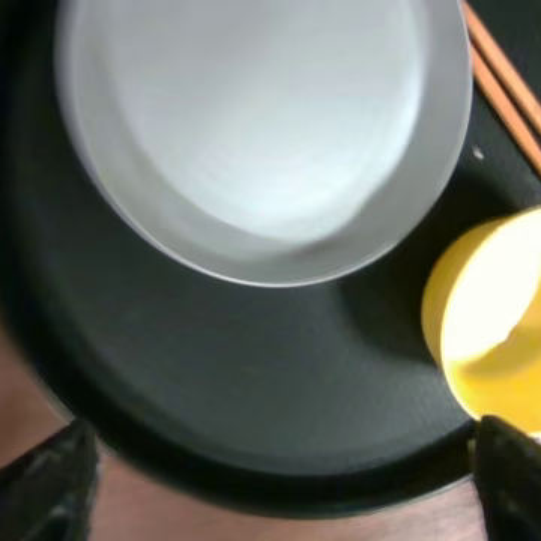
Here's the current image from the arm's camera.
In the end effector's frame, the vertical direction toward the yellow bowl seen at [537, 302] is down.
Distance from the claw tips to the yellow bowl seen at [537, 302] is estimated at 24.8 cm.
